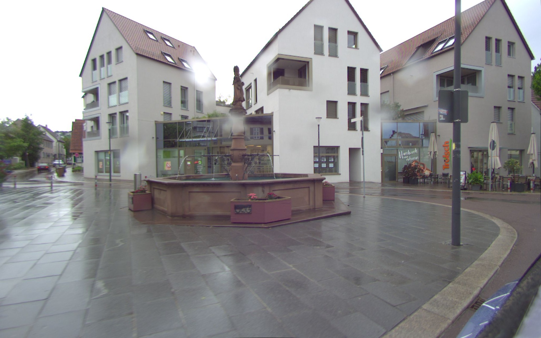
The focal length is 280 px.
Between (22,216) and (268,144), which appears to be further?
(268,144)

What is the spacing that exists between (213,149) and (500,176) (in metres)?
22.4

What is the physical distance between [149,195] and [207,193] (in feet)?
8.54

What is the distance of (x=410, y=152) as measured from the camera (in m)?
25.0

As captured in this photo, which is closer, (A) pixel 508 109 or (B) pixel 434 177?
(B) pixel 434 177

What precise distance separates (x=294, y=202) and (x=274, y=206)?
1.39 metres

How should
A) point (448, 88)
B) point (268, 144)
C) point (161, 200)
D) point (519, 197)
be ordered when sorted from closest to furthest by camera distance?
point (448, 88), point (161, 200), point (519, 197), point (268, 144)

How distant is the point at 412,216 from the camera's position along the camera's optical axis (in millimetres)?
7814

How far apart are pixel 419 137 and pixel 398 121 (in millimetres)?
2333

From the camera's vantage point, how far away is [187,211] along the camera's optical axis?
7.45 meters

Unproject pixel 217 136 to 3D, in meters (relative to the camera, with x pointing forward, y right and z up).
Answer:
(24.05, -4.21, 2.40)

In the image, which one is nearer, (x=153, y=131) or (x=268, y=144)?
(x=268, y=144)

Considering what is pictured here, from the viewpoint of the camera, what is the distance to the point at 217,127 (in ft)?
78.9

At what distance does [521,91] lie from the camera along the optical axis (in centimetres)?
2571

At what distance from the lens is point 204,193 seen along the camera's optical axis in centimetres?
740

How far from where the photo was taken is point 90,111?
29.5 m

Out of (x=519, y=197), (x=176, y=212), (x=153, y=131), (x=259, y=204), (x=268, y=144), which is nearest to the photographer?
(x=259, y=204)

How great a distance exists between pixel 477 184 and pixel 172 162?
2310cm

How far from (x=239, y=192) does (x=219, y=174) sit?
531 centimetres

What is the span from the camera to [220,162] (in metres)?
9.55

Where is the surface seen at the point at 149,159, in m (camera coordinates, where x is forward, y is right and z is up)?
(25.60, -10.75, 0.52)

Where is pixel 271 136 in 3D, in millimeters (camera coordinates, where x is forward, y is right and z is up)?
(22628, 354, 2305)

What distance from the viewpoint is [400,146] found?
2486cm
